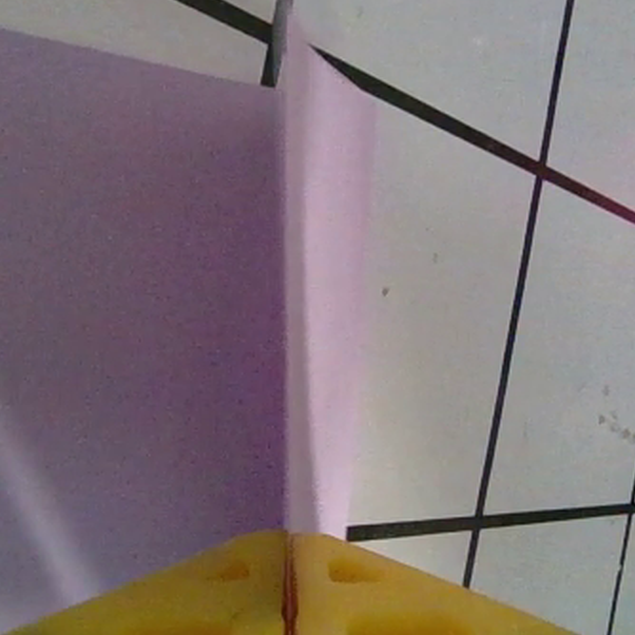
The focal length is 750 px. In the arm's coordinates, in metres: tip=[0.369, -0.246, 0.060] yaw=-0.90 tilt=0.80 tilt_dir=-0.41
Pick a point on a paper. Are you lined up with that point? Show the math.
Paper: pixel (115, 246)
Where the gripper would land if it went straight down: (95, 466)
Gap right in the picture: about 0.004 m
Gap up in the picture: about 0.037 m
Picture right, in the arm's axes = (cos(yaw), sin(yaw)) = (cos(-0.90), sin(-0.90)) = (0.622, -0.783)
Picture up, in the arm's axes = (-sin(yaw), cos(yaw)) = (0.783, 0.622)
Move = gap right * picture right + gap up * picture up = 0.004 * (0.622, -0.783) + 0.037 * (0.783, 0.622) = (0.031, 0.020) m
New position = tip + move = (0.369, -0.246) + (0.031, 0.020) = (0.400, -0.226) m
Distance to move = sqrt(0.031^2 + 0.020^2) = 0.037 m
Lined up (within 0.02 m)? 0.037 >= 0.02, so no
